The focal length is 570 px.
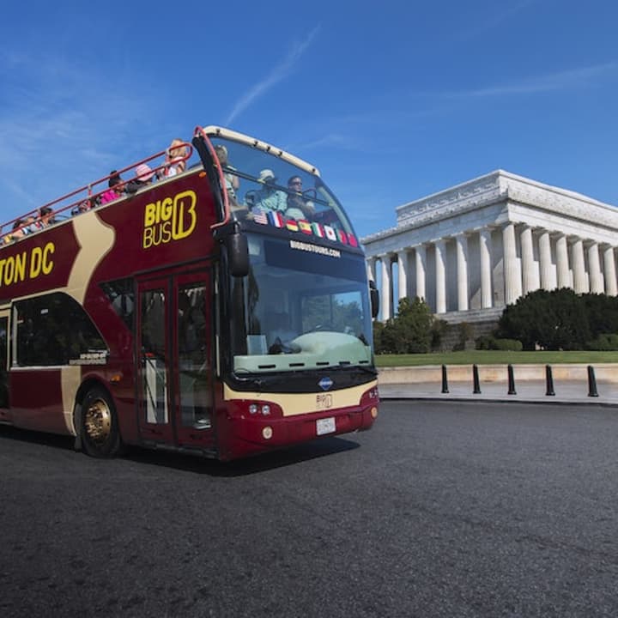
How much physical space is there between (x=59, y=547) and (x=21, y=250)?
7038 millimetres

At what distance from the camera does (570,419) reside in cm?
1133

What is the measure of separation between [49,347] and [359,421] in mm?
5035

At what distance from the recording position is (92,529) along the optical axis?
4.70m

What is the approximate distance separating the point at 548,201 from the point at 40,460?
73.4m

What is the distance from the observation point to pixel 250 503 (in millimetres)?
5402

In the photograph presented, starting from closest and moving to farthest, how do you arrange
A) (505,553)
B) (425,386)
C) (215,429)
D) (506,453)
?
(505,553) → (215,429) → (506,453) → (425,386)

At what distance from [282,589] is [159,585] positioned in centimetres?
78

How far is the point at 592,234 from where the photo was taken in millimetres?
75375

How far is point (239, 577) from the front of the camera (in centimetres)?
363

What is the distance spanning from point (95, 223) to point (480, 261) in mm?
68750

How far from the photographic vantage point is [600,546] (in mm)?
4070

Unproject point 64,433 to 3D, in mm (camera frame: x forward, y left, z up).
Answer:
(8570, 3668, -1863)

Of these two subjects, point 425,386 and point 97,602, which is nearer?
point 97,602

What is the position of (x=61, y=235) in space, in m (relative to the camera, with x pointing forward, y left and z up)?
(8.98, 3.90, 1.15)

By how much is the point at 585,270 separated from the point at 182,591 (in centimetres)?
8466

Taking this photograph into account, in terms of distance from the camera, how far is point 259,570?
3.74 m

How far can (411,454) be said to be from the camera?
7.63 meters

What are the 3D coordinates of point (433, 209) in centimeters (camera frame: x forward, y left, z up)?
(7931, -1724, 1390)

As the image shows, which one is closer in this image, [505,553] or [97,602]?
[97,602]

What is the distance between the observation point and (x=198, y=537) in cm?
443

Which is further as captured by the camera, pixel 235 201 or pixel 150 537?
pixel 235 201

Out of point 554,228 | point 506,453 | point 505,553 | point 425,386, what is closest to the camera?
point 505,553
